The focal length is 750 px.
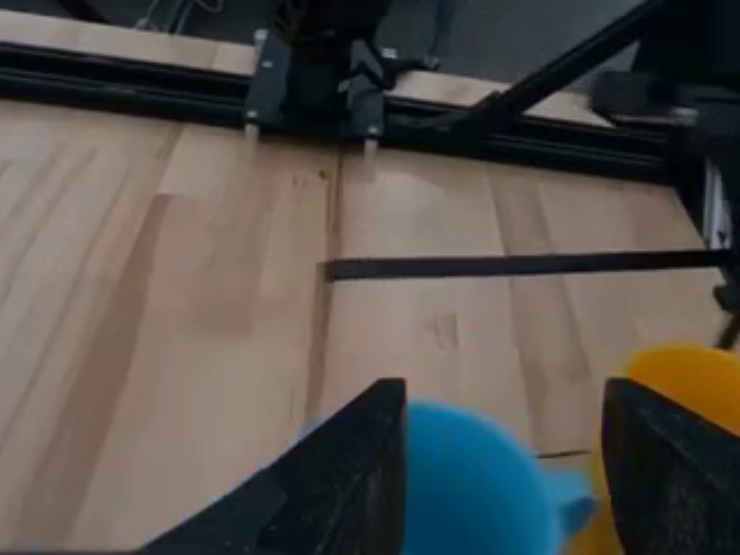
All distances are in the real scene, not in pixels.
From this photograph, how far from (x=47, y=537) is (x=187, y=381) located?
0.12 m

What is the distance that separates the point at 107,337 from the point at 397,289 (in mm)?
199

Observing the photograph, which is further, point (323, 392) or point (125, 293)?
point (125, 293)

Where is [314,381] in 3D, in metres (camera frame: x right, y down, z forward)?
(-0.034, 0.065, 0.476)

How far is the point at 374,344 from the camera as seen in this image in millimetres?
508

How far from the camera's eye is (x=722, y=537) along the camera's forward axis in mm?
68

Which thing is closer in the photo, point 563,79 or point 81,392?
point 81,392

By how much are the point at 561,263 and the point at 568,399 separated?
6.13 inches

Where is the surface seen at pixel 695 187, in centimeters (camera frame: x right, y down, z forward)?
(32.2, -8.9, 71.1)

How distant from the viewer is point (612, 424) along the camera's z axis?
0.10m

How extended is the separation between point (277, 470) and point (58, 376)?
0.42 metres

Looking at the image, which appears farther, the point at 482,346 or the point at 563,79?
the point at 563,79

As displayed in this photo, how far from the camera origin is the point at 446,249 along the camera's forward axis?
0.60 m

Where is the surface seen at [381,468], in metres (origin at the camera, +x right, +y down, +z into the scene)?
(0.001, 0.021, 0.081)

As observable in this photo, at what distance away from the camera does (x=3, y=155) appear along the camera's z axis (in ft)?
2.05

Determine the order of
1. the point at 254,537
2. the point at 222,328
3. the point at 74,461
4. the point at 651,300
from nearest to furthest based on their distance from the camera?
the point at 254,537 < the point at 74,461 < the point at 222,328 < the point at 651,300

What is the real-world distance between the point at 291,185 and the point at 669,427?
57.9 cm

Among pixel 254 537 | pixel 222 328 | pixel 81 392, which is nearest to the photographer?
pixel 254 537

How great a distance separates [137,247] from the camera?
21.94 inches

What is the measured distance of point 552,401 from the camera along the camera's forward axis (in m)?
0.48

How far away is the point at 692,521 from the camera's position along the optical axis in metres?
0.07

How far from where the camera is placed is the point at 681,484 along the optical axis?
3.00 inches
